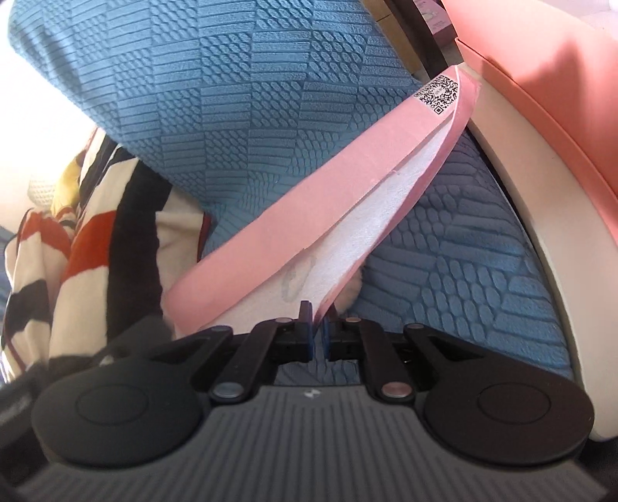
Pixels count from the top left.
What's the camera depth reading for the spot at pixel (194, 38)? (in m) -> about 0.22 m
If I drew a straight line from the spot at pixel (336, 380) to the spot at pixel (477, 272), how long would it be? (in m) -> about 0.12 m
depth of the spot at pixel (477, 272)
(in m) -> about 0.16 m
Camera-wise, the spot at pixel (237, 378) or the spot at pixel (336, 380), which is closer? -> the spot at pixel (237, 378)
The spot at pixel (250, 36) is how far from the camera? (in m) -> about 0.22 m
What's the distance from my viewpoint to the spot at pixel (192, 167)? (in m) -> about 0.35 m
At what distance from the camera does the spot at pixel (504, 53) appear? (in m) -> about 0.14 m
